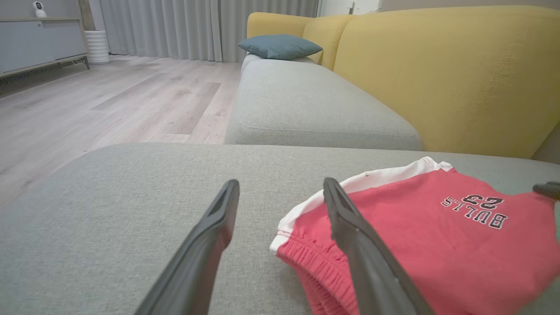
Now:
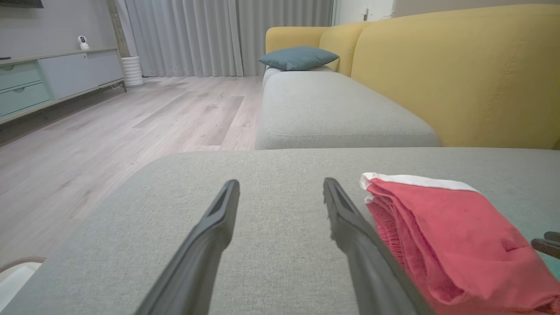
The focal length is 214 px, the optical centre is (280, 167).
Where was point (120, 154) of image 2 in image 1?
[72, 139]
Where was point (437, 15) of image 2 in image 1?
[428, 11]
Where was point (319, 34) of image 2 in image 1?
[303, 23]
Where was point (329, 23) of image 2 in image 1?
[314, 14]
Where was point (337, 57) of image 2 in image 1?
[321, 50]
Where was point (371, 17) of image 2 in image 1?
[357, 11]
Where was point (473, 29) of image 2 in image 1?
[466, 27]
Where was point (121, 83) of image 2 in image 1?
[84, 59]
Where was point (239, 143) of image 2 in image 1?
[212, 133]
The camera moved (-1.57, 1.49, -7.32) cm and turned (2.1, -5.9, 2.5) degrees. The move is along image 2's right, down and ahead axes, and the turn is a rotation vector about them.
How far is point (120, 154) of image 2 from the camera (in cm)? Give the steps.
Match in image 1: (72, 139)
Lens distortion: too large to triangulate
Depth ≈ 120.6 cm
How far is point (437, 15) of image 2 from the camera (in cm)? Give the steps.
Match in image 1: (428, 11)
Lens distortion: too large to triangulate
Depth ≈ 74.6 cm
